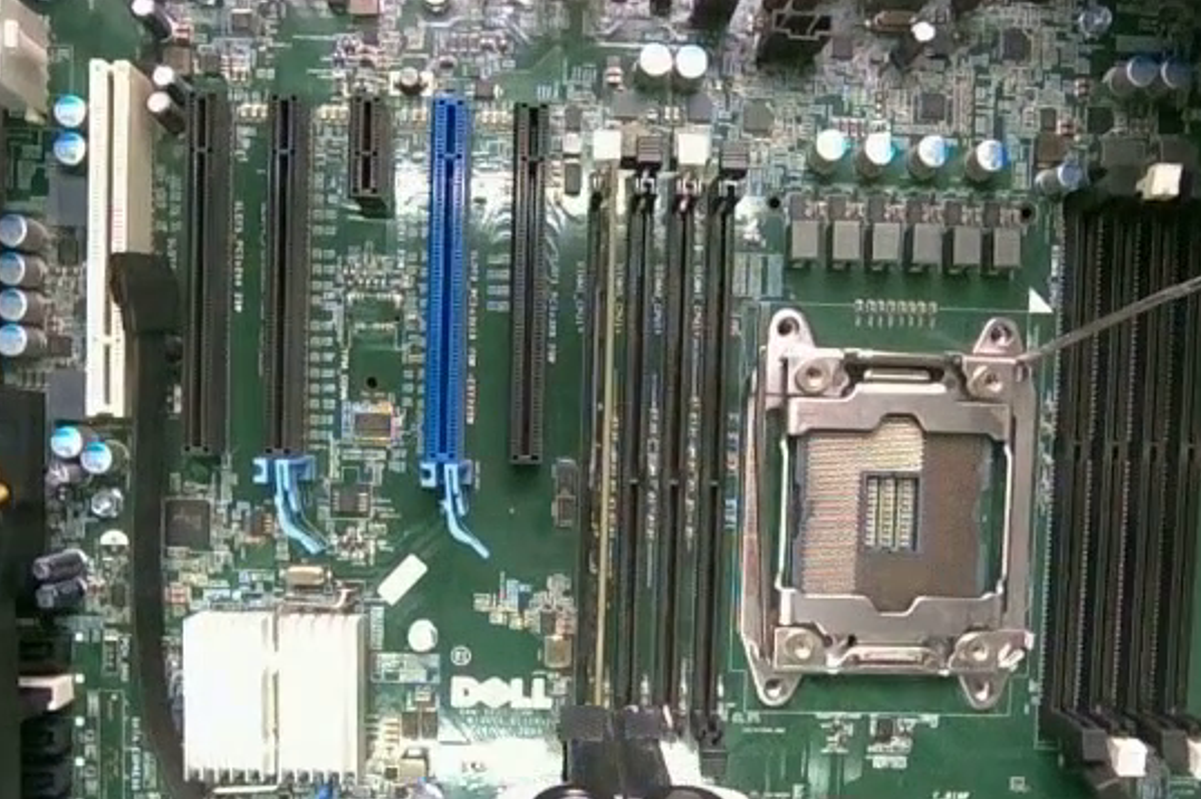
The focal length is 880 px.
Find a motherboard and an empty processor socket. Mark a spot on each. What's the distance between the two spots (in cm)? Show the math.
Motherboard: pixel (411, 592), depth ≈ 23.0 cm
Empty processor socket: pixel (882, 512), depth ≈ 23.0 cm
Difference across the image ≈ 12.5 cm
Depth difference = 23.0 - 23.0 = 0.0 cm
Distance = √(difference across the image² + depth difference²) = √(12.5² + 0.0²) = 12.5 cm
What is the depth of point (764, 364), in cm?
22.1
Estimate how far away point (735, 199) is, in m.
0.217
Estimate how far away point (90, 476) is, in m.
0.225
